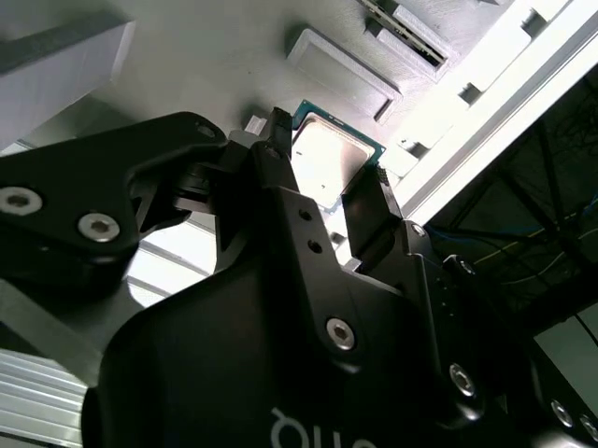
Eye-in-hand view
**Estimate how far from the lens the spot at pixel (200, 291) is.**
7.1 centimetres

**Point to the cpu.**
(321, 157)

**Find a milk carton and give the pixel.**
can't see any milk carton

